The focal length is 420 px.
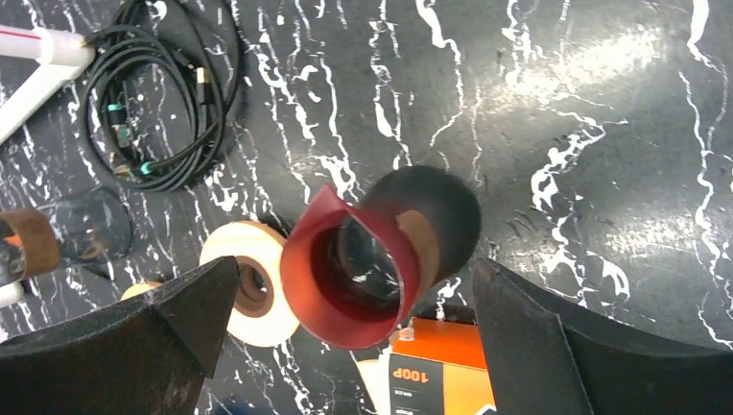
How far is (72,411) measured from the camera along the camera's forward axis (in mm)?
67

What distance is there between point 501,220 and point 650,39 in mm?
139

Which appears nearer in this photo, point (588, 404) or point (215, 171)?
point (588, 404)

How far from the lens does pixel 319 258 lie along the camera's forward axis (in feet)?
0.816

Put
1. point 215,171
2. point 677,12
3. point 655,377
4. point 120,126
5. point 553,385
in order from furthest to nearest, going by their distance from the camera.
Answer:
point 120,126, point 215,171, point 677,12, point 553,385, point 655,377

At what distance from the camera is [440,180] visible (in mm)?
304

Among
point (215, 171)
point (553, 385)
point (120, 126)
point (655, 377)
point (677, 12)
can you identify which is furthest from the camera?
point (120, 126)

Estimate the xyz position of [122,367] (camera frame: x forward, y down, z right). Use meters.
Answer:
(0.080, 0.031, -0.047)

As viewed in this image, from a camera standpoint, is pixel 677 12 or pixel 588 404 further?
pixel 677 12

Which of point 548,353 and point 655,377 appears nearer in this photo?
point 655,377

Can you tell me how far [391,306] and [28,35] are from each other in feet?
1.369

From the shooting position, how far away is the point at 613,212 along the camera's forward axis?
0.866 feet

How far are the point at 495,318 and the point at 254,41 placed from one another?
32.1 cm

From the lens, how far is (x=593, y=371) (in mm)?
68

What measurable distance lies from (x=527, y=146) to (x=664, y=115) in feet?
0.257

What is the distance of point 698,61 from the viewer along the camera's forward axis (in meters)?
0.230

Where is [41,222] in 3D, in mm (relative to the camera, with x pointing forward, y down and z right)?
(403, 14, -314)

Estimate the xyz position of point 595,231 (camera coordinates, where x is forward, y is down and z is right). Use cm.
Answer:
(27.0, 1.6, 15.1)

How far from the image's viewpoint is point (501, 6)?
269 millimetres

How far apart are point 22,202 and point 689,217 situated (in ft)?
2.441

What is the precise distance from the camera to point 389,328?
0.213m

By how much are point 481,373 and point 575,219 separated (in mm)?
119

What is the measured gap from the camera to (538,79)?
268mm
